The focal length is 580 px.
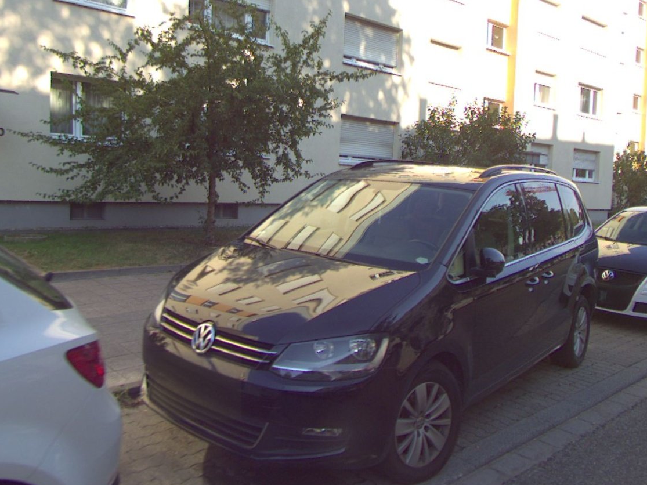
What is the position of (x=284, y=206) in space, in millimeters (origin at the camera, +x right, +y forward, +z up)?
(-302, 4390, 270)

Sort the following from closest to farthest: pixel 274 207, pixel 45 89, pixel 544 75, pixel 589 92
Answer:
pixel 274 207
pixel 45 89
pixel 544 75
pixel 589 92

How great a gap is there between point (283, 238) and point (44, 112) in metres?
8.81

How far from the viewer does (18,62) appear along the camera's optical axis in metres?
10.4

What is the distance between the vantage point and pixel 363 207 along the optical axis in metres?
5.10

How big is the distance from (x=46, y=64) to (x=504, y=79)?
16.7 meters

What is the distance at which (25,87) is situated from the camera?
34.7 ft

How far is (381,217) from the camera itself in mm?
5162

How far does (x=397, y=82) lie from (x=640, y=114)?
2530cm

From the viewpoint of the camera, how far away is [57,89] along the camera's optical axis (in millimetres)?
11567

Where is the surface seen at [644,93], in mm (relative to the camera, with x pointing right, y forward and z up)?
(19505, 36679, 8864)

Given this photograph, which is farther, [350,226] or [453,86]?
[453,86]

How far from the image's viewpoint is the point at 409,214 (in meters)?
5.92

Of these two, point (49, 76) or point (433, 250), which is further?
point (49, 76)

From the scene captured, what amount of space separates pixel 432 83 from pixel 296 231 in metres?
15.5

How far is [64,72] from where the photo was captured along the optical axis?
440 inches

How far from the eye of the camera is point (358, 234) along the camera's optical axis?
5.22 metres

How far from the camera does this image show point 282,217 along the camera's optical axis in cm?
438

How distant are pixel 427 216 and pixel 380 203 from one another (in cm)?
153

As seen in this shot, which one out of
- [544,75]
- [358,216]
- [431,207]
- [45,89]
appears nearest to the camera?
[358,216]

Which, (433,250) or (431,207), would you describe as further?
(431,207)

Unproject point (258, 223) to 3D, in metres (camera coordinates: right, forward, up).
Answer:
(-0.49, 4.24, 0.14)

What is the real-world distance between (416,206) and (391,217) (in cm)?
88
